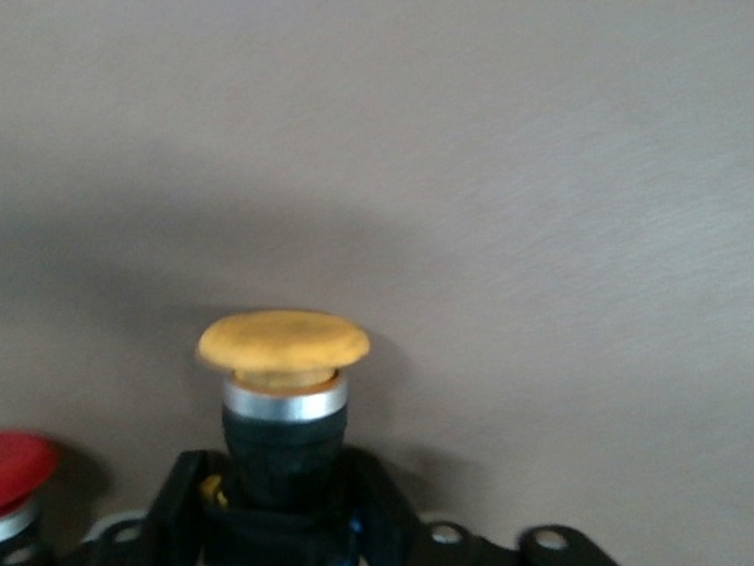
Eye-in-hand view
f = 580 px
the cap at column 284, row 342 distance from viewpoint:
131 mm
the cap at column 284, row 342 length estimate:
41 mm
